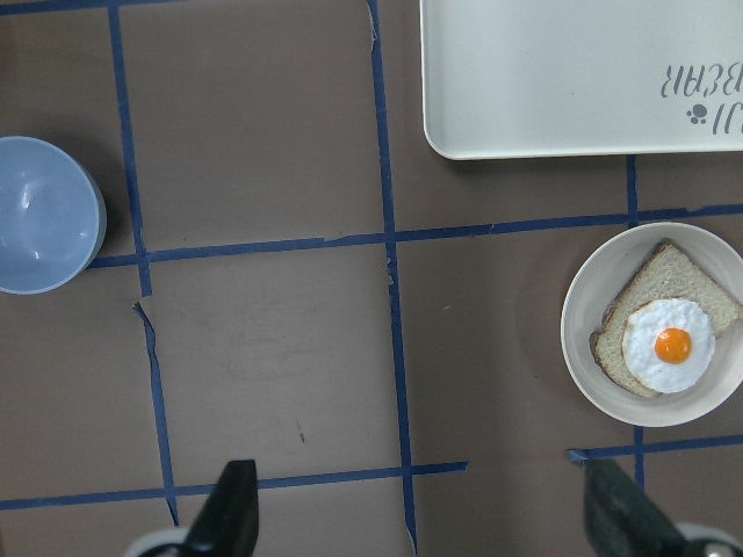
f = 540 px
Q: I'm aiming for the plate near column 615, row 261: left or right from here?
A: right
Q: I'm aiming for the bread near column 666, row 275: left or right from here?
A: right
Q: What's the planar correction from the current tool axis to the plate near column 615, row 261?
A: right by 21.9 centimetres, then up by 3.4 centimetres
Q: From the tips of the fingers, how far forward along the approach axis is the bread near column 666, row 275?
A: roughly 35.9 centimetres
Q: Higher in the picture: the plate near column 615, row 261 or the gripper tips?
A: the plate near column 615, row 261
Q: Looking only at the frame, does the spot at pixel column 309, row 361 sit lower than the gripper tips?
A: no
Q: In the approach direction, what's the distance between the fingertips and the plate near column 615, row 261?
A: roughly 37.1 centimetres
